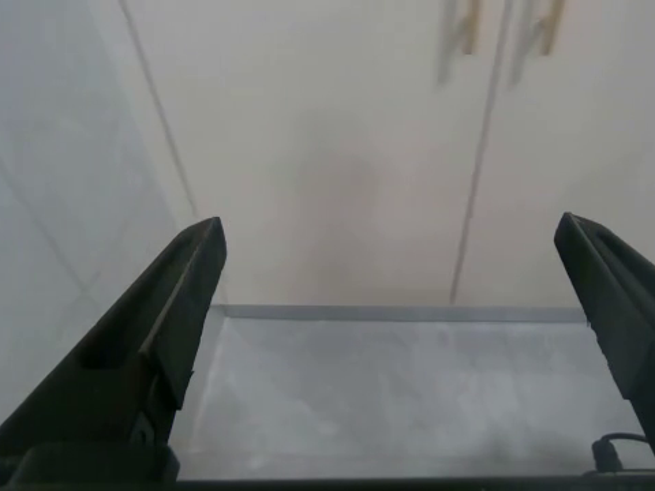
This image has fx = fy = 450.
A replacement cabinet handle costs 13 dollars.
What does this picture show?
It shows an open dark gripper in front of pale cabinet doors and a smooth grey surface.
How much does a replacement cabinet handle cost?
13 dollars
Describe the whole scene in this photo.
Two dark gripper fingers reach in from the left and right edges, with pale cabinet doors with gold-coloured handles ahead of them. Below the doors is a plain grey surface, and a grey tiled-looking surface is on the left. A small black object with a cable sits near the lower right corner.
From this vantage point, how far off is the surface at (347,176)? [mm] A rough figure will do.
The depth is 614 millimetres.
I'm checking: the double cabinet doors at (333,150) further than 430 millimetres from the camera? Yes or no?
yes
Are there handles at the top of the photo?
Yes, there are.
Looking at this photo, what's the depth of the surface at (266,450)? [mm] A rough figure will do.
About 731 millimetres.
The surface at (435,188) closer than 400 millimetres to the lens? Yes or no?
no
